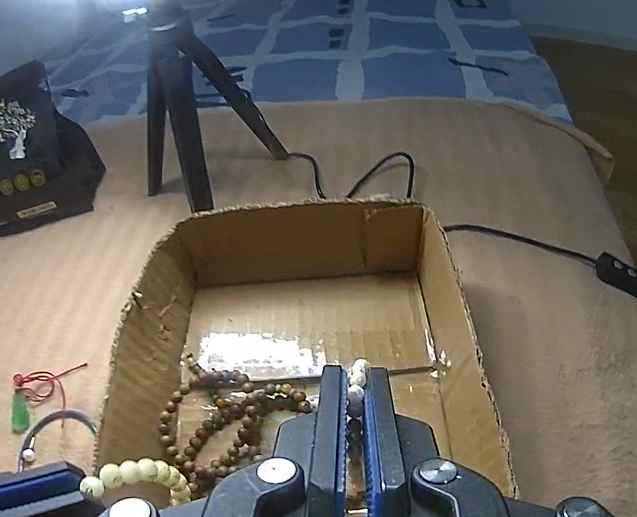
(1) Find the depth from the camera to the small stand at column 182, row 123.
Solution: 31.4 centimetres
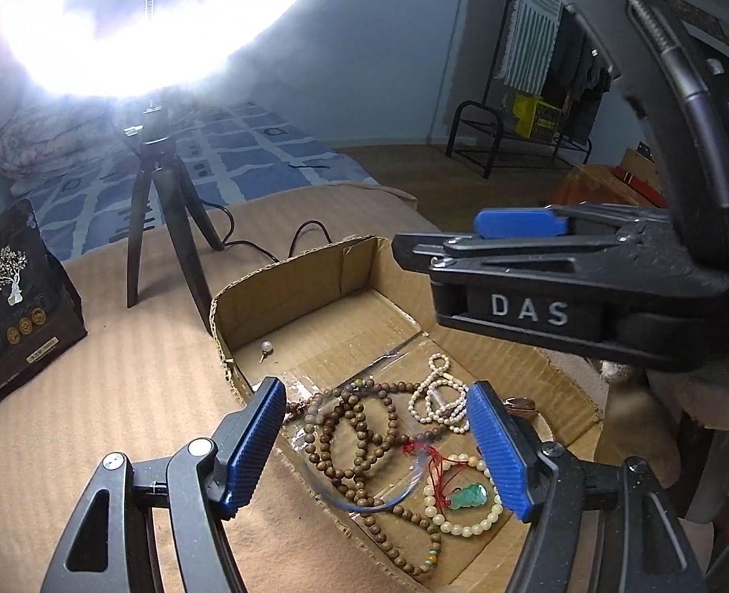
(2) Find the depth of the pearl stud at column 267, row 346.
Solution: 24.9 centimetres
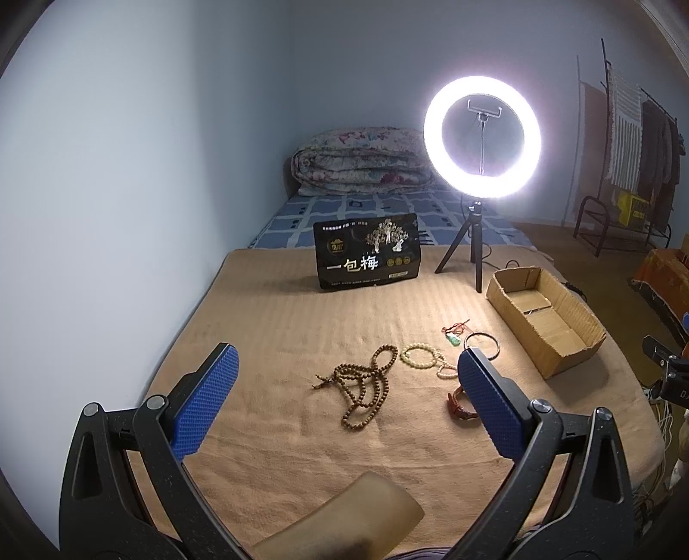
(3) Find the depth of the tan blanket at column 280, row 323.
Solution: 50.7 centimetres
